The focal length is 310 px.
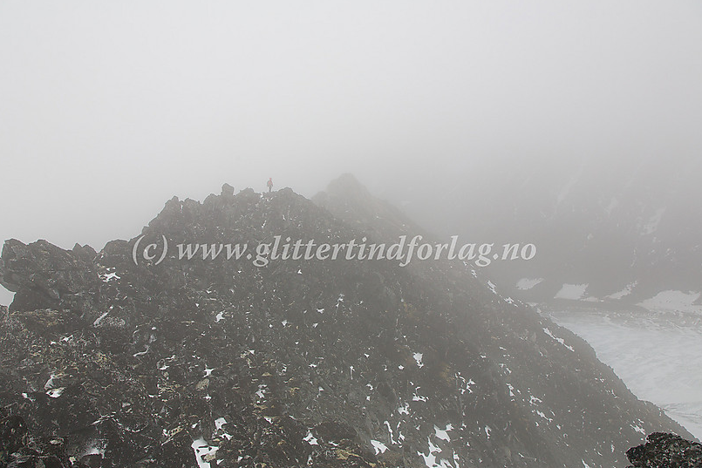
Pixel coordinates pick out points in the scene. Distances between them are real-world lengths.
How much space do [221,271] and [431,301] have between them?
25.3m

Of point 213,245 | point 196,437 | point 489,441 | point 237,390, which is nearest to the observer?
point 196,437

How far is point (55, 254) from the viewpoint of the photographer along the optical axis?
87.7 ft

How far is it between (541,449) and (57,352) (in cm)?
4114

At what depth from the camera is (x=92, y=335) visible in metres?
23.6

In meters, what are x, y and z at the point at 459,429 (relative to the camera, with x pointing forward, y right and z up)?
(29.22, 10.01, -18.23)

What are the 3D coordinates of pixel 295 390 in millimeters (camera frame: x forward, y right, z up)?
(25805, -4659, -13064)

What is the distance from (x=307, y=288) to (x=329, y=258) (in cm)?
526

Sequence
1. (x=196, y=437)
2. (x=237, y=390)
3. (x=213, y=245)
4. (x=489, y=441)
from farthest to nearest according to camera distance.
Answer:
(x=213, y=245)
(x=489, y=441)
(x=237, y=390)
(x=196, y=437)

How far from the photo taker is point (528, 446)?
29.9 metres

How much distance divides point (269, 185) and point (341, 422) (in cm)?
3396

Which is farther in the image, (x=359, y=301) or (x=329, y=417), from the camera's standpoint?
(x=359, y=301)

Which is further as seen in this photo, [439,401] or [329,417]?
[439,401]

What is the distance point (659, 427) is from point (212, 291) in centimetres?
5437

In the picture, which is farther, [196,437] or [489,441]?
[489,441]

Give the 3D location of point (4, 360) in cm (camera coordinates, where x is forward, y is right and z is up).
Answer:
(1937, -2192, -804)

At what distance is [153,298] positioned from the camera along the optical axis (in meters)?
28.7

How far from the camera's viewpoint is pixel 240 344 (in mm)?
28278

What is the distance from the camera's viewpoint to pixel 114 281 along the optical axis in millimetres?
28502

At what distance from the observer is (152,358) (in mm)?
23820

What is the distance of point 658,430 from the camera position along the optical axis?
37.7 metres

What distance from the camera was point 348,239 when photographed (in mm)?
42244

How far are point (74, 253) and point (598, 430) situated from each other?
56.3 meters
